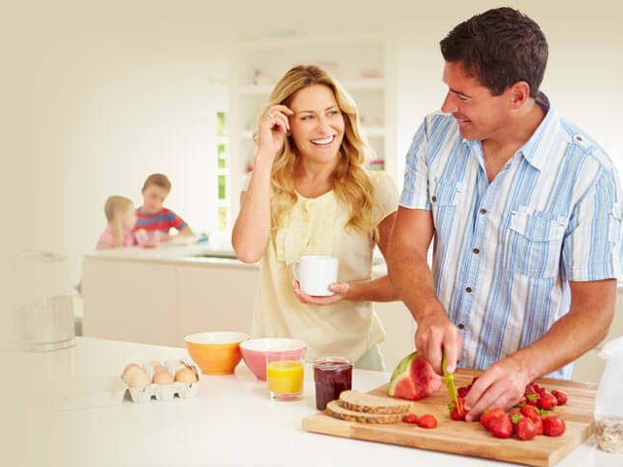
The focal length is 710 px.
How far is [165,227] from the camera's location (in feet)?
12.8

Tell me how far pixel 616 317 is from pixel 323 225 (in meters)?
1.40

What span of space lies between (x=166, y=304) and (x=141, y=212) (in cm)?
66

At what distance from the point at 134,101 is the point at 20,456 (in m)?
4.25

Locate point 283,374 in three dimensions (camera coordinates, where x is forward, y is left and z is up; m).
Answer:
(1.43, 0.06, -0.28)

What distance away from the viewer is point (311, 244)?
6.40 ft

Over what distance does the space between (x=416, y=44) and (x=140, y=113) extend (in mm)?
1821

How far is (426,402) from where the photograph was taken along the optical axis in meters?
1.35

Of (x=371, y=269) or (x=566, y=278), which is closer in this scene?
(x=566, y=278)

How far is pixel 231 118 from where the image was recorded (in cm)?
454

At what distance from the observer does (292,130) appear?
201 centimetres

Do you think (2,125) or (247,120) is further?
(247,120)

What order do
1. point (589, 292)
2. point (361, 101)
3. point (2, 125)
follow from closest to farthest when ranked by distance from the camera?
point (2, 125)
point (589, 292)
point (361, 101)

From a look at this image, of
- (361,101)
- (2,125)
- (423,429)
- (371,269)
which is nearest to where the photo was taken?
(2,125)

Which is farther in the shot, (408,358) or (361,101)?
(361,101)

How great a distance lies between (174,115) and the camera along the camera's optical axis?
4.66 meters

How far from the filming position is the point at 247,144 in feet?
15.2

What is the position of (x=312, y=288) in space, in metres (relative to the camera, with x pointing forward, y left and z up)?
(1.75, 0.00, -0.14)

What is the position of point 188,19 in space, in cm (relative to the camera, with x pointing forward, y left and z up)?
(473, 82, 142)

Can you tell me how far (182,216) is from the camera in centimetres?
462

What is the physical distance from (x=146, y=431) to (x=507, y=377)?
25.8 inches

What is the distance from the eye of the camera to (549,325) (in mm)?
1619

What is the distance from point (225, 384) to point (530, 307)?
0.71 m
